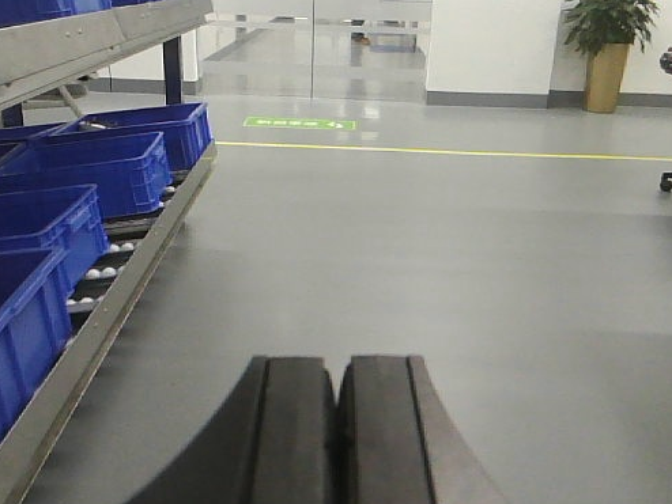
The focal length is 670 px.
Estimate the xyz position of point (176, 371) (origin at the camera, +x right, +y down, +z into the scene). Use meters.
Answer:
(-0.421, 0.315, 1.781)

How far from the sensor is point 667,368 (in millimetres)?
1864

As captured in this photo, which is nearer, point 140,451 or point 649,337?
point 140,451

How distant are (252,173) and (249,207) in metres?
0.517

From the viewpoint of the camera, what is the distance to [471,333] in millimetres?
2005

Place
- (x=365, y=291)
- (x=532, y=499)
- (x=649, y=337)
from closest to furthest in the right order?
1. (x=532, y=499)
2. (x=649, y=337)
3. (x=365, y=291)

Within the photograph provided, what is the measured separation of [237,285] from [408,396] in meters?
2.160

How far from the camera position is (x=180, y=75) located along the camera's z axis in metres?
2.494

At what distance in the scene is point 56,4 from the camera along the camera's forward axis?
4.115 feet

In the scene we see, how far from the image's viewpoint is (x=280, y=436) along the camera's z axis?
3.76 inches

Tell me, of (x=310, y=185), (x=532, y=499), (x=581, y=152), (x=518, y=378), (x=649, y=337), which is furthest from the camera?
(x=581, y=152)

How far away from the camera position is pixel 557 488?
1452 millimetres

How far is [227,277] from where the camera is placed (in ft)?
7.502

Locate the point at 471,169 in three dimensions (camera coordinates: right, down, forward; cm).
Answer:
(71.9, -44.1, 353.2)

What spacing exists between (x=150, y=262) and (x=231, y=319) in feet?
1.548

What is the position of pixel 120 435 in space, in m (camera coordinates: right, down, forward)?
(-0.491, 0.417, 1.551)

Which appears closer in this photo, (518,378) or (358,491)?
(358,491)

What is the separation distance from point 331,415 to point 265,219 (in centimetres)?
271.5

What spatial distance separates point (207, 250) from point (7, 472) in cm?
158.6

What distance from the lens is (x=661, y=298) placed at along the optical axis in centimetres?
223.5

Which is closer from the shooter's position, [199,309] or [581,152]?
[199,309]

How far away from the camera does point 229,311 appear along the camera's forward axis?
2070 mm

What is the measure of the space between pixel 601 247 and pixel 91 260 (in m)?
1.936
